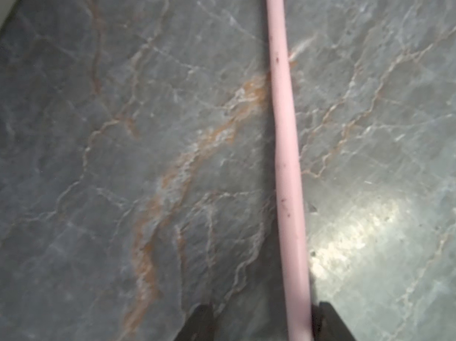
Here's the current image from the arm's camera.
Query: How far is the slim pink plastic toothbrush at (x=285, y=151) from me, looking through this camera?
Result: approx. 9.0 cm
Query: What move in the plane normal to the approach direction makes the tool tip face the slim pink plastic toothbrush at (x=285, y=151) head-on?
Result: 1.0 cm to the right and 5.5 cm up
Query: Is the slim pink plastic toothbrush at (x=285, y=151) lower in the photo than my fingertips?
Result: no
